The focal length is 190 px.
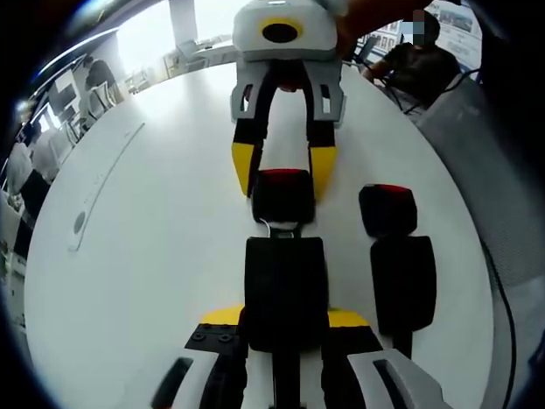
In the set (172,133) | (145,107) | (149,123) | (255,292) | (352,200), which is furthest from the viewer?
(145,107)

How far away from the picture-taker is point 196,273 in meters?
0.136

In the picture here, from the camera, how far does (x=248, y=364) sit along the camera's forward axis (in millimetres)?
95

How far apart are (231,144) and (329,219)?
0.151 metres

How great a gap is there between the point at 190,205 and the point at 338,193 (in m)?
0.147

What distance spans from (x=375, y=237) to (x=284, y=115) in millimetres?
217

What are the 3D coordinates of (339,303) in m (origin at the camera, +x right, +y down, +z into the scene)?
(0.050, 0.073, 0.117)

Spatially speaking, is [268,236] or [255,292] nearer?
[255,292]

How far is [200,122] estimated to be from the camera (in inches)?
10.60

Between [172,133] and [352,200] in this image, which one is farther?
[172,133]

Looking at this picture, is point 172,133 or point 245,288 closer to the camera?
point 245,288

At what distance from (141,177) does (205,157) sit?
10.0 cm

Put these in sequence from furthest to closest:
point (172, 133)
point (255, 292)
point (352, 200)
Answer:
point (172, 133) → point (352, 200) → point (255, 292)

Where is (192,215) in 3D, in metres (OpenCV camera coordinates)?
(-0.078, 0.009, 0.168)

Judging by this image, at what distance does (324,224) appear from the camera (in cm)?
15.5

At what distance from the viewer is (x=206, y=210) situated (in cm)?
16.9

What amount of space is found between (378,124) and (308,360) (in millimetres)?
328

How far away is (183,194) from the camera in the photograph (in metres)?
0.183

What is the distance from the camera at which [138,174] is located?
0.213m

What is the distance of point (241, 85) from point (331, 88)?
79mm

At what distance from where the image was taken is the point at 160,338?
0.103 metres

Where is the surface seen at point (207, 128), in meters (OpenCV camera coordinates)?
(-0.099, -0.118, 0.255)

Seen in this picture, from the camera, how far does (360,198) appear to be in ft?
0.525
